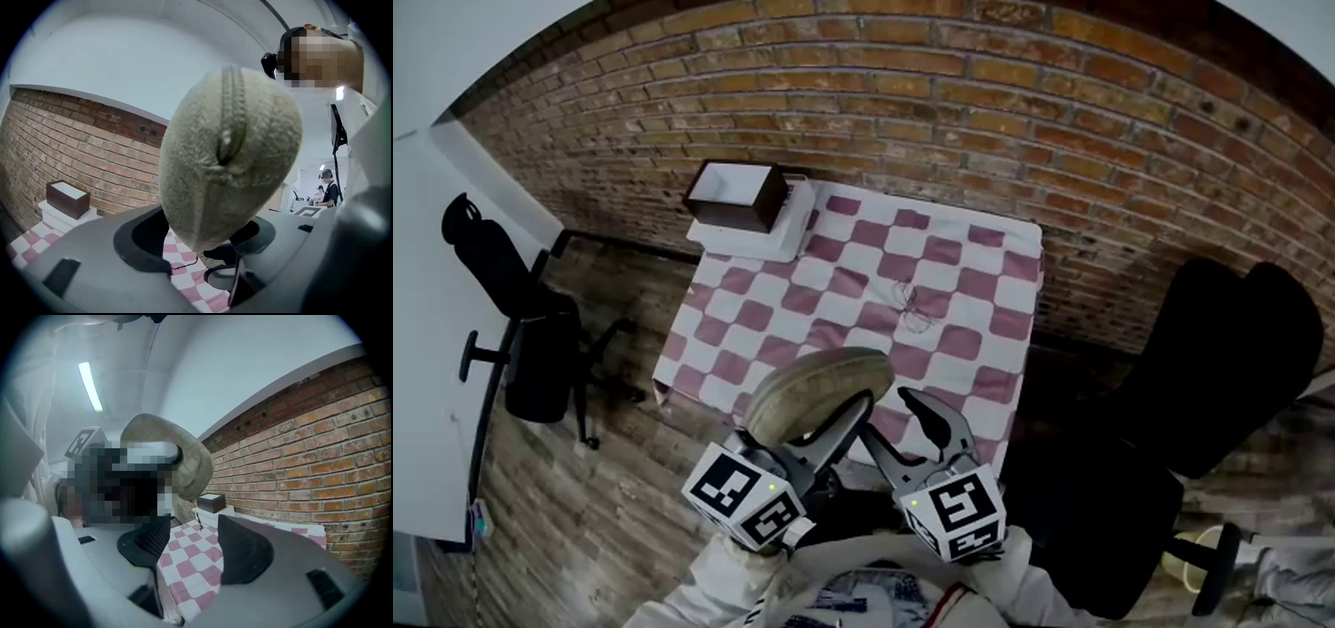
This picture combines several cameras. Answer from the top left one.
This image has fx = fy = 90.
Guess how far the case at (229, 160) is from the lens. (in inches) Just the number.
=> 2.0
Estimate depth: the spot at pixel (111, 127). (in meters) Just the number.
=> 0.440
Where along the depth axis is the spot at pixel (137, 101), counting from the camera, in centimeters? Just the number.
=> 39.5
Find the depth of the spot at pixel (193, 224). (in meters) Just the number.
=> 0.066
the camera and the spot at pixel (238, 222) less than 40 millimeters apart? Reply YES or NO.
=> NO
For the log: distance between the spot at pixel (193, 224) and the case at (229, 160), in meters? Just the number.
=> 0.059
